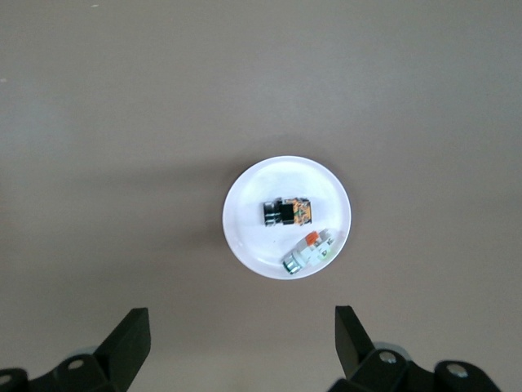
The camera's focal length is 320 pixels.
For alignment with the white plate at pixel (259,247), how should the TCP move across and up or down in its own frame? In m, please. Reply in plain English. The alignment correction needed for the white plate at pixel (259,247) in the tool frame is 0.009 m right and 0.052 m down.
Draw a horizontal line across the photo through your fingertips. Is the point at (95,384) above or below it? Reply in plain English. The point at (95,384) appears below the fingertips in the photo.
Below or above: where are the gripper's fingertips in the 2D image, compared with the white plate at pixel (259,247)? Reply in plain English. The gripper's fingertips appear below the white plate at pixel (259,247) in the 2D image.
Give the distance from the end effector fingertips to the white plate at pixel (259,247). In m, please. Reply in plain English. The distance separating the white plate at pixel (259,247) from the fingertips is 0.317 m.
